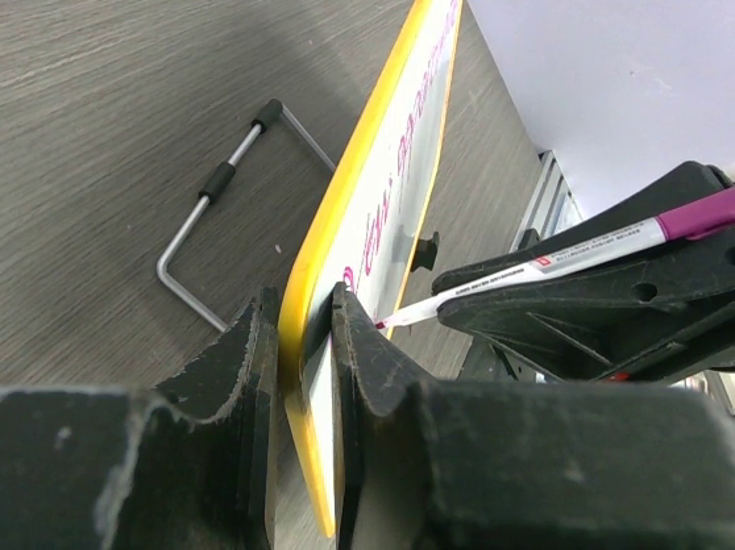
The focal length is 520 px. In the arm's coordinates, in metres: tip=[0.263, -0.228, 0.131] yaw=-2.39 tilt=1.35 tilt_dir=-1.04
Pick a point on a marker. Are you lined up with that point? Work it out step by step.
Marker: pixel (706, 215)
Spot straight below the gripper: (120, 350)
Gap right in the picture ≈ 0.125 m
Gap up in the picture ≈ 0.039 m
Picture right, in the arm's axes = (cos(yaw), sin(yaw)) = (cos(-2.39), sin(-2.39)) = (-0.731, -0.683)
Picture up, in the arm's axes = (-sin(yaw), cos(yaw)) = (0.683, -0.731)
Move = gap right × picture right + gap up × picture up = 0.125 × (-0.731, -0.683) + 0.039 × (0.683, -0.731) = (-0.065, -0.114) m
New position = tip + move = (0.263, -0.228) + (-0.065, -0.114) = (0.198, -0.342) m
Length of the move = √((-0.065)² + (-0.114)²) = 0.131 m
Lined up (within 0.02 m)? 0.131 ≥ 0.02, so no
